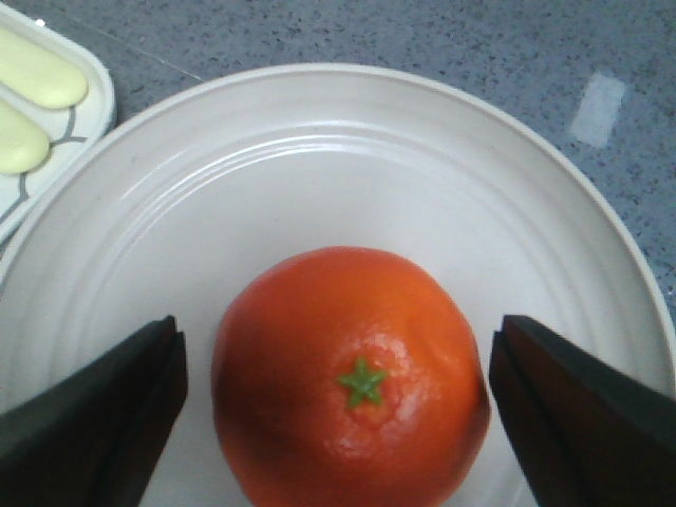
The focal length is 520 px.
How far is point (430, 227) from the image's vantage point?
7.24 inches

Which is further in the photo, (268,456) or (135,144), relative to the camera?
(135,144)

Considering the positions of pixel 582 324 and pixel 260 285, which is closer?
pixel 260 285

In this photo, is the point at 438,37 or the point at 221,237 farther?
the point at 438,37

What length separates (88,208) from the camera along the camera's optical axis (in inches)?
6.51

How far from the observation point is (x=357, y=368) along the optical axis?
10.8 centimetres

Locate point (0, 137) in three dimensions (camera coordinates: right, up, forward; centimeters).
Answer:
(-11.8, 3.3, 18.3)

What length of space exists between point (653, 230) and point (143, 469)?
187mm

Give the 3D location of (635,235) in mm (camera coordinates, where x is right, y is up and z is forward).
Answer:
(109, -1, 194)

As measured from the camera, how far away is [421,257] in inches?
7.09

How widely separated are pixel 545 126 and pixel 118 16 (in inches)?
7.10

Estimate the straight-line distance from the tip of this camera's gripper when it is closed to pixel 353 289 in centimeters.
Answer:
2.0

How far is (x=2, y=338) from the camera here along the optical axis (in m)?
0.145

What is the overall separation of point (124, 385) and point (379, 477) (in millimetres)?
51

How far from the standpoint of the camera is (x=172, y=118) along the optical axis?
173 millimetres

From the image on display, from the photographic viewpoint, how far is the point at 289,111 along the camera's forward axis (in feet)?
0.584

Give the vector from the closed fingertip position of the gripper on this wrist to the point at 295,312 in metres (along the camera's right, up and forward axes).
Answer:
(-0.009, 0.015, 0.000)

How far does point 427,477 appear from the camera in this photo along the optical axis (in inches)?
4.13

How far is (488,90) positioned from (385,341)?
14.3cm

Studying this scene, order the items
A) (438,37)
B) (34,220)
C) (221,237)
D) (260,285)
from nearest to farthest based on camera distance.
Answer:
(260,285)
(34,220)
(221,237)
(438,37)

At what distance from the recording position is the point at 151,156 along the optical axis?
0.569 feet

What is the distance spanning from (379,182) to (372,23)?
0.268 feet

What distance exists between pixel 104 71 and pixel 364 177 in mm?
104

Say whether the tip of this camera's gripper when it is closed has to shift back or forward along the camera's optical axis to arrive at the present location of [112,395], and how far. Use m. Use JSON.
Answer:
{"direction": "back", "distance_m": 0.033}

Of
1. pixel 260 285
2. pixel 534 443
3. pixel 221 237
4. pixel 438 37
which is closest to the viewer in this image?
pixel 534 443

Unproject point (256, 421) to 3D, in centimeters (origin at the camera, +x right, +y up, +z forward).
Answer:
(-1.7, -4.0, 11.0)

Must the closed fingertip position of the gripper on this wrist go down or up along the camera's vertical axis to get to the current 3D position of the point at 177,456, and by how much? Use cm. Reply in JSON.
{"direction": "down", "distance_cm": 3.2}
